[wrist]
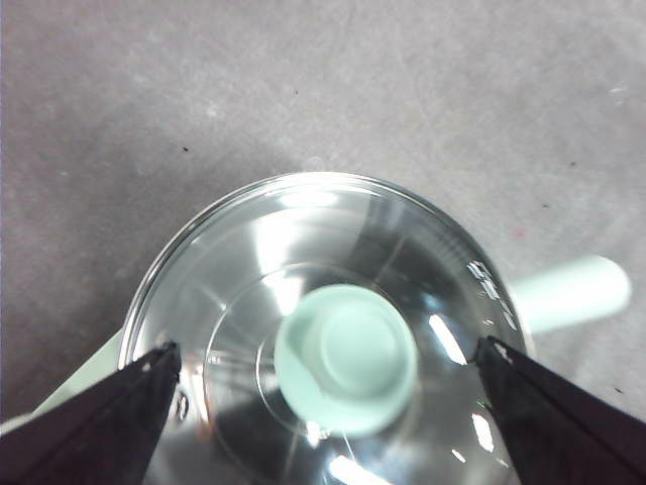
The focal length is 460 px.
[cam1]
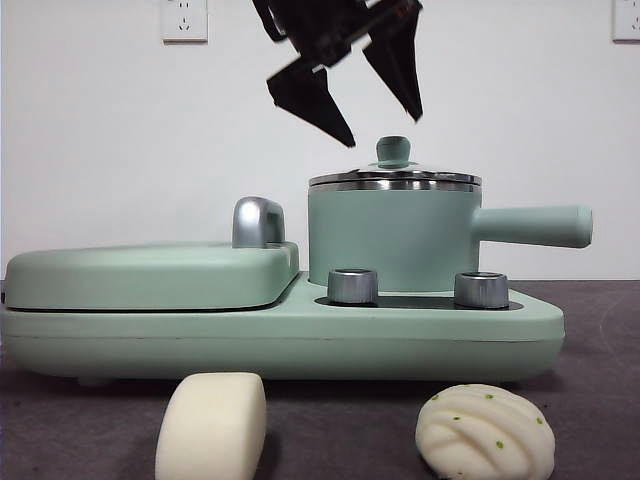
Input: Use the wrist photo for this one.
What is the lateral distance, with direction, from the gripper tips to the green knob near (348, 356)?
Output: 0.004m to the right
